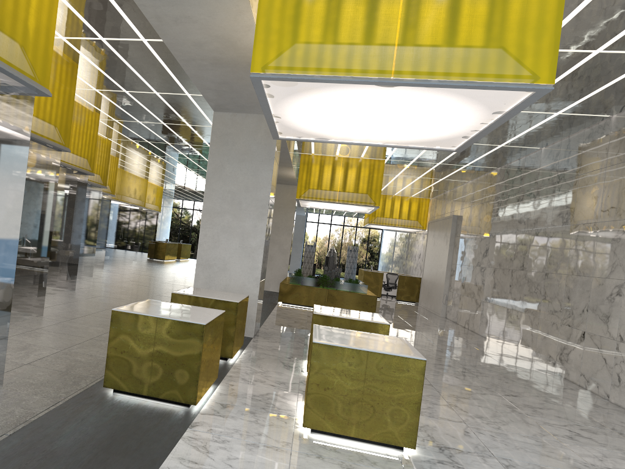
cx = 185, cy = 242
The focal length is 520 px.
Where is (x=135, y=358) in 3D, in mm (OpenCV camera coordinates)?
(-673, 1530, 6854)

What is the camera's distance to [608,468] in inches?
254

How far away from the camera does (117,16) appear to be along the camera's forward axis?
9105mm

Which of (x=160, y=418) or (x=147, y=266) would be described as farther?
(x=147, y=266)

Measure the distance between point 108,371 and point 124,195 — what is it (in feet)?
87.7

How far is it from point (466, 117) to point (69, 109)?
8.33m

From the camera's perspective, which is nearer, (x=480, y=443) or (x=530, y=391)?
(x=480, y=443)

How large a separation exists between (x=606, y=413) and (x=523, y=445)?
3.71m

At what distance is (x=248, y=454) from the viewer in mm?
5562

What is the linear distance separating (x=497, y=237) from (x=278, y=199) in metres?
10.5

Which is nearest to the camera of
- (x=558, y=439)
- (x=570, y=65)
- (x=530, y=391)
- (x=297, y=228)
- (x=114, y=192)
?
(x=558, y=439)

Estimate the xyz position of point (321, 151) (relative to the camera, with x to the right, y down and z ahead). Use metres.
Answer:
(4.96, -3.33, 19.02)

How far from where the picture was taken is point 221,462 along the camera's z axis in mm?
5269

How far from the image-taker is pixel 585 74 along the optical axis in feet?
30.2

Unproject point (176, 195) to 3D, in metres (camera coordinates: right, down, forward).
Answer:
(-0.91, -4.39, 49.01)

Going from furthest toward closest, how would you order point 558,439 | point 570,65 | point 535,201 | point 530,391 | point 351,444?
point 535,201
point 530,391
point 570,65
point 558,439
point 351,444

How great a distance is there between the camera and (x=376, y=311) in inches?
882

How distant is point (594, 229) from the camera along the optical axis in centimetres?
1152

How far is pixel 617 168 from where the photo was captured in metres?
10.9

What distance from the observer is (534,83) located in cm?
525

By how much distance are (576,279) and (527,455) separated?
749 cm

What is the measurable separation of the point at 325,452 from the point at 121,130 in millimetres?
15842

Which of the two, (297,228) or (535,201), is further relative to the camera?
(297,228)
